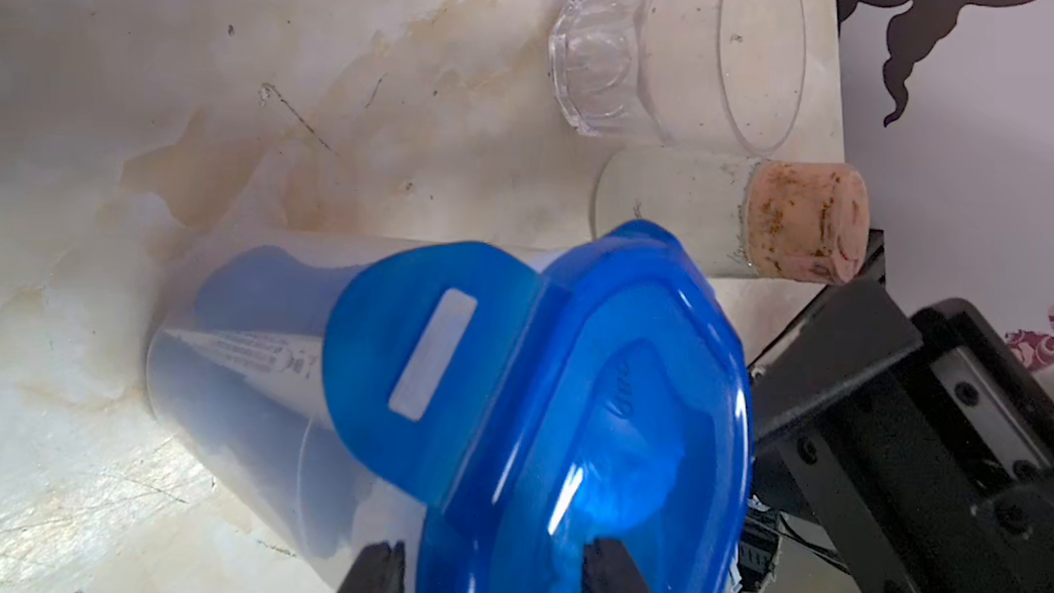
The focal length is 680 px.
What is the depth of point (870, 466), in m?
0.196
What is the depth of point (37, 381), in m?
0.179
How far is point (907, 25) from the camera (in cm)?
63.5
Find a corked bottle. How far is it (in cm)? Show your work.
Pixel: (758, 215)
Opposite edges: (594, 204), (868, 227)
Apparent span = sqrt((868 - 594)^2 + (227 - 204)^2) = 275 px
Real span ≈ 12.1 cm
Distance = focal length * real span / apparent span = 680 * 12.1 / 275 = 29.9 cm
